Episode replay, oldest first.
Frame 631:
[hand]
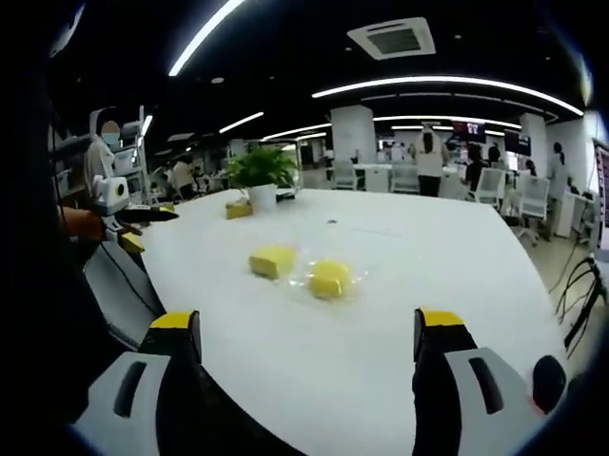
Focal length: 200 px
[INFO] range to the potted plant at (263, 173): 918 millimeters
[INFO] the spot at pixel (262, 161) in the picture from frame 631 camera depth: 909 millimeters
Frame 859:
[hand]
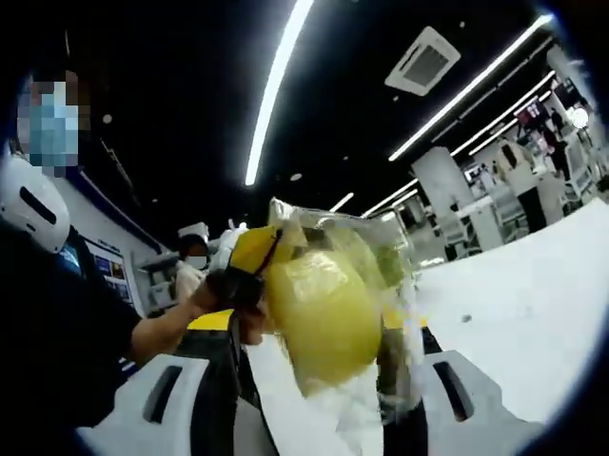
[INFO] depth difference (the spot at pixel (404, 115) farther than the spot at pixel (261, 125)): 905 millimeters
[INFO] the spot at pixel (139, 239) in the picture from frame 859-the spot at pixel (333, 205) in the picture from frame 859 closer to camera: the spot at pixel (139, 239) in the picture from frame 859
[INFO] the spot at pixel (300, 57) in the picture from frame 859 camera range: 1532 millimeters
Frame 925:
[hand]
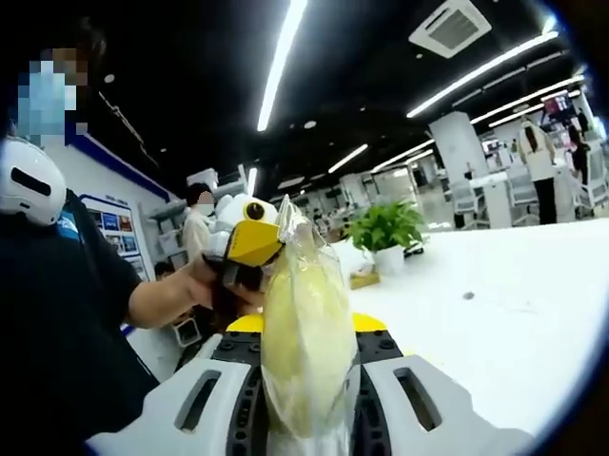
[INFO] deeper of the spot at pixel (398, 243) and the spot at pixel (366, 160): the spot at pixel (366, 160)
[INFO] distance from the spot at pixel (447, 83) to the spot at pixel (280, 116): 3193 millimeters
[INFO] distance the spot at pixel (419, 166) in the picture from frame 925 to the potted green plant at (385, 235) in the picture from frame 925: 5124 millimeters
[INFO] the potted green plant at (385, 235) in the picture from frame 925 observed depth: 785 millimeters
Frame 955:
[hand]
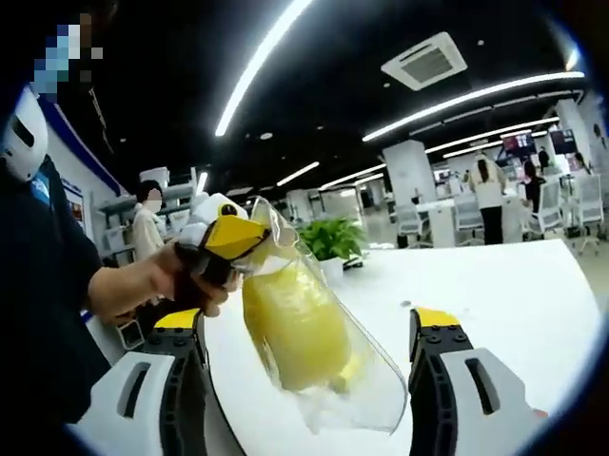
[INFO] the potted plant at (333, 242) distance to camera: 877 millimeters
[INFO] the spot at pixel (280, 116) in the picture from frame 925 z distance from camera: 2911 millimeters
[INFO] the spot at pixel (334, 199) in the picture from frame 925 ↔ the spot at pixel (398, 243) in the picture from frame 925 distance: 4385 millimeters
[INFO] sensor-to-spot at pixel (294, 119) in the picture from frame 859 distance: 2411 millimeters
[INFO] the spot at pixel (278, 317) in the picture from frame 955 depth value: 90 millimeters
